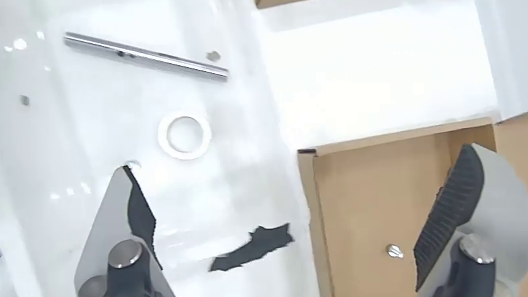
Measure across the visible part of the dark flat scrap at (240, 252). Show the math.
Actual size ≈ 6.8 cm
Edge pixels: (209, 269), (289, 227)
Size in pixels = √((289 − 209)² + (269 − 227)²) = 90 px
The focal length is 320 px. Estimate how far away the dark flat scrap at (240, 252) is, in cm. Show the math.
Depth = focal length × actual size ÷ size in pixels = 320 × 6.8 ÷ 90 = 24.2 cm
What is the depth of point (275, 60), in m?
0.356
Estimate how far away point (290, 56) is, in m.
0.362
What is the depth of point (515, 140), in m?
0.392
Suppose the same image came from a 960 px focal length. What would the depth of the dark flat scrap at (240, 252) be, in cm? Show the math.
Depth = focal length × actual size ÷ size in pixels = 960 × 6.8 ÷ 90 = 72.5 cm
